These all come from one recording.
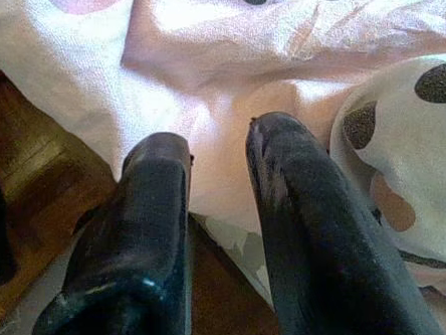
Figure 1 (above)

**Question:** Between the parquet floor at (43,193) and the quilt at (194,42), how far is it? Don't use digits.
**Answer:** fifty-six centimetres

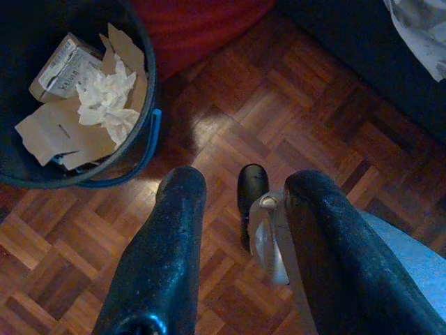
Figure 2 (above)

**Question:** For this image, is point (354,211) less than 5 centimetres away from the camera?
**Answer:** no

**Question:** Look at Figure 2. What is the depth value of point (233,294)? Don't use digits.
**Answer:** sixty-four centimetres

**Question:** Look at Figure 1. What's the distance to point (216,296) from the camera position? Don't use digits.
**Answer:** sixty-nine centimetres

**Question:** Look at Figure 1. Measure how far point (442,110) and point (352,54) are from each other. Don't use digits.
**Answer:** five centimetres

